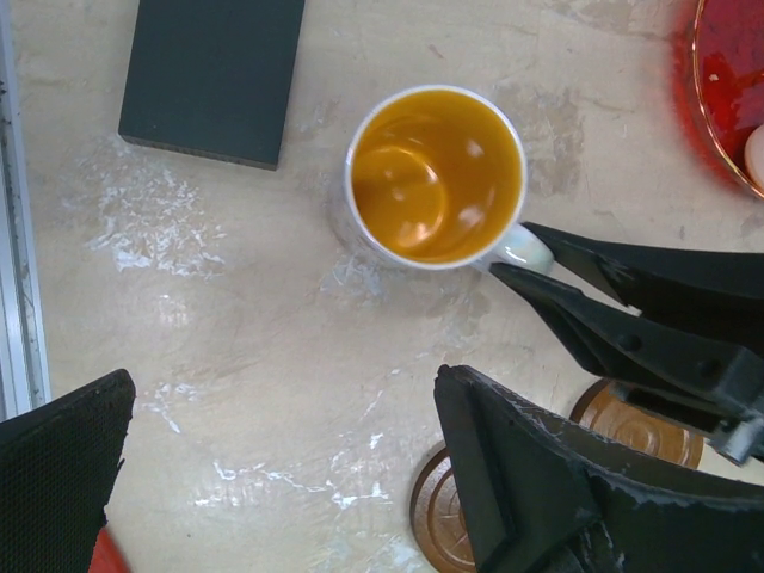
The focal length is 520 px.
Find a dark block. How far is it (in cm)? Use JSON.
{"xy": [213, 54], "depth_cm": 31.8}
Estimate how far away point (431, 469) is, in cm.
37.0
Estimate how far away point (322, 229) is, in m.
0.357
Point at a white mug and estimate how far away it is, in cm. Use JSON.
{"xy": [426, 203], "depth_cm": 32.3}
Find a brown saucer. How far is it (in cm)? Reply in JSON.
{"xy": [602, 412], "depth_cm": 38.9}
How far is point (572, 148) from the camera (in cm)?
38.1
